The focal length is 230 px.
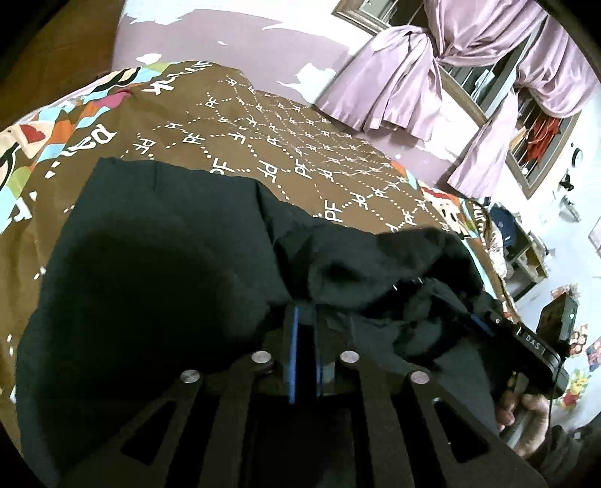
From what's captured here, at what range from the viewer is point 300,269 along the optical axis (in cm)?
14.4

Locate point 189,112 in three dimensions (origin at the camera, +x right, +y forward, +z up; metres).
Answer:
(-0.220, 0.351, 0.275)

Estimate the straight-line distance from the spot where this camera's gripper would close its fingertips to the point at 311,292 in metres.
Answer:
0.014

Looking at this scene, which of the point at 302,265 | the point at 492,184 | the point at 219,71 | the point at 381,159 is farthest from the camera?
the point at 492,184

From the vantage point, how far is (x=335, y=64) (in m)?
0.652

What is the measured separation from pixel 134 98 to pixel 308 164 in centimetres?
41.7

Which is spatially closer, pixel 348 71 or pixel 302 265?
pixel 302 265

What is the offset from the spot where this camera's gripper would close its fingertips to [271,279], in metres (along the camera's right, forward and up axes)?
(-0.018, 0.005, 0.019)

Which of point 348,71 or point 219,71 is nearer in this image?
point 219,71

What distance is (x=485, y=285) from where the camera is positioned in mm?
612

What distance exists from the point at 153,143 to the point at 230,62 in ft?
2.368

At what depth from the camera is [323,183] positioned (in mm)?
336

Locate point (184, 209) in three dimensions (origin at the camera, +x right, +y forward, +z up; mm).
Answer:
(-71, 125, 26)

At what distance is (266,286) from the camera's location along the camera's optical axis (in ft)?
0.429

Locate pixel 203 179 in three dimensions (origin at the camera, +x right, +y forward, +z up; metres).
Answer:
(-0.070, 0.148, 0.052)

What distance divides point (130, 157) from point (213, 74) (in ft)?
1.398

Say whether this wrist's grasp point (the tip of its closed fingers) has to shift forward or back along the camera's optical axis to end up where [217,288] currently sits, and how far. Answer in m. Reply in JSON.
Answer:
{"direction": "back", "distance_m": 0.024}

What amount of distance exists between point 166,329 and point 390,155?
1088 mm

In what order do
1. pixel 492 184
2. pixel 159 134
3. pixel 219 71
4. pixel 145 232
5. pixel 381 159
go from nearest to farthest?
pixel 145 232, pixel 159 134, pixel 219 71, pixel 381 159, pixel 492 184

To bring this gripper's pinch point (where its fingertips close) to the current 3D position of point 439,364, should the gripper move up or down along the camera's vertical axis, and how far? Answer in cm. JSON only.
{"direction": "down", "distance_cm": 5.4}

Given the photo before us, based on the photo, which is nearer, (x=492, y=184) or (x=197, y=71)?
(x=197, y=71)

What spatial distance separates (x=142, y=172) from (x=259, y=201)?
0.302 ft

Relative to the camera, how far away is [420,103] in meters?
0.690

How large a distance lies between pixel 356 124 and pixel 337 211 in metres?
0.640

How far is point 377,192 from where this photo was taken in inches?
15.65

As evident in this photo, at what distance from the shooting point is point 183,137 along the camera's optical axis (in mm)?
236

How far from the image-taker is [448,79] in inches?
25.11
